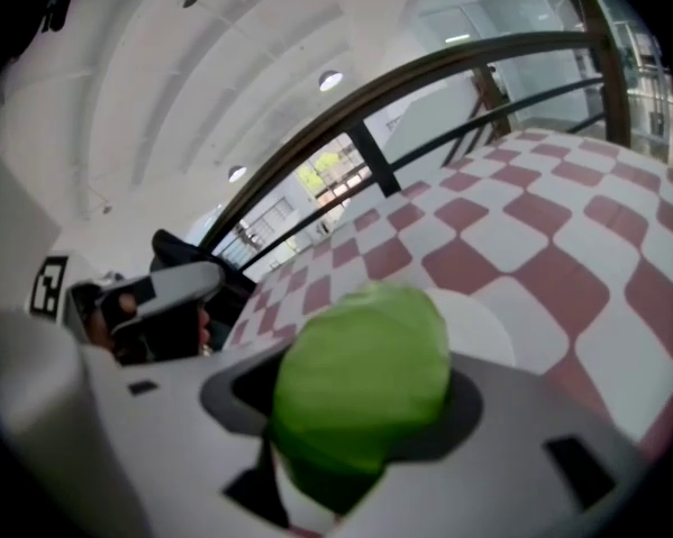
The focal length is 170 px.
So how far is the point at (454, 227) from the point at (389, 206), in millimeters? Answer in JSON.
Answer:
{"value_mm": 197}
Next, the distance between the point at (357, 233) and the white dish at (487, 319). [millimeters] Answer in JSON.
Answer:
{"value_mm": 305}
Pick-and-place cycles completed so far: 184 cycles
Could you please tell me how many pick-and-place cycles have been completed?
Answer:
184 cycles
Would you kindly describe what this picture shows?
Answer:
A gripper holds a green, leafy-looking item above a red and white checked surface, with a dark railing and a bright, white-walled interior in the background.
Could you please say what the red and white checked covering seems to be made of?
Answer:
It looks like fabric
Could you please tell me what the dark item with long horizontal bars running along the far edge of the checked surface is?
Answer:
A railing
